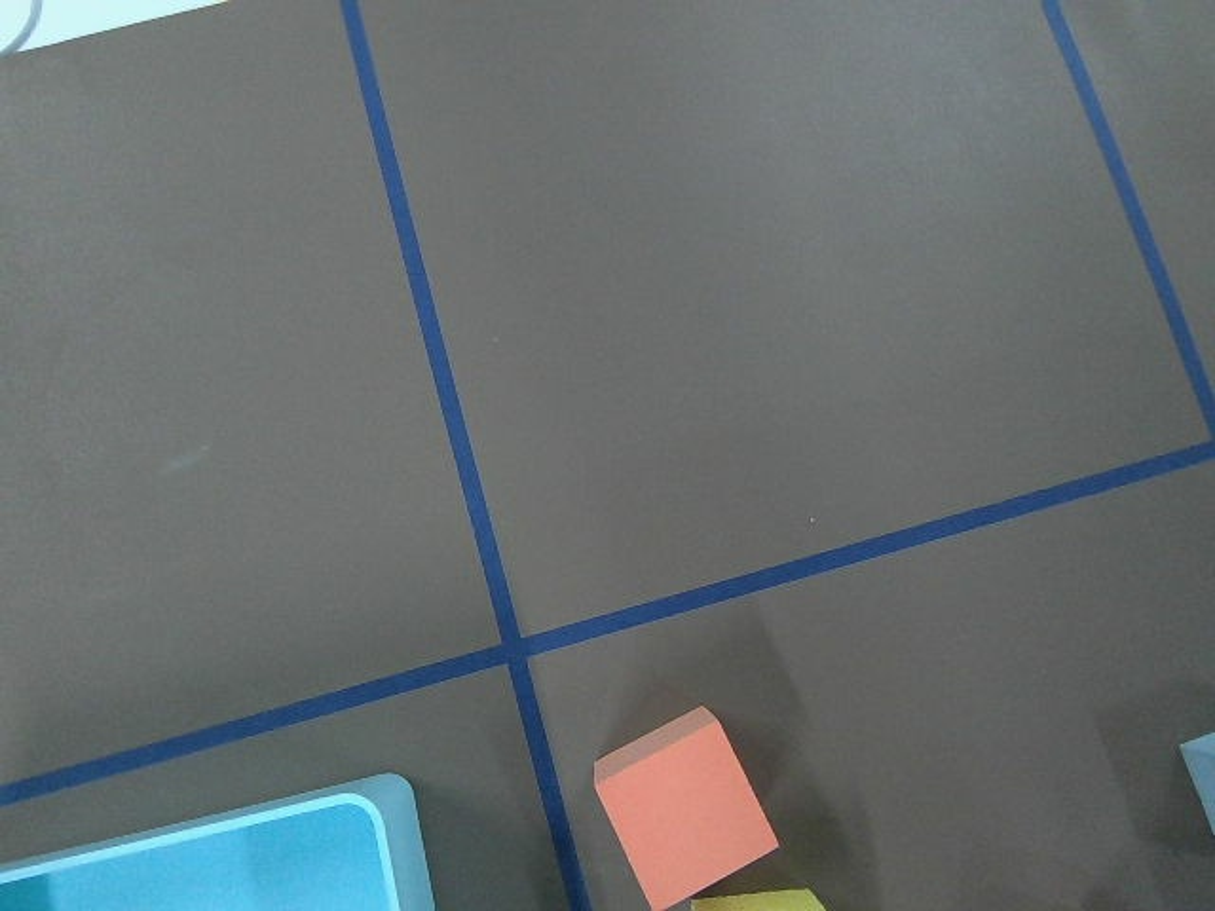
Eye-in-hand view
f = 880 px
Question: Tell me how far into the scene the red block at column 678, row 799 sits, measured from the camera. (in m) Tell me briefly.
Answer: Looks like 0.387 m.

